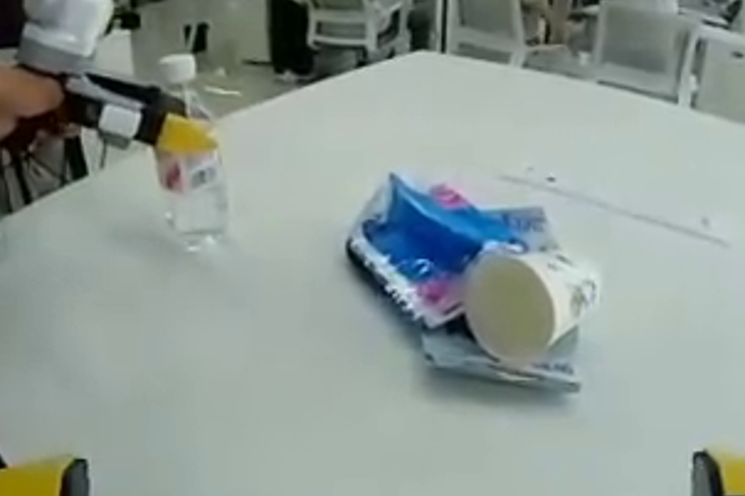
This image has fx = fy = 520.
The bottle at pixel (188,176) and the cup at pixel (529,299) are 296 mm apart.
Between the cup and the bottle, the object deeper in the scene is the bottle.
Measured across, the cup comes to 82 mm.
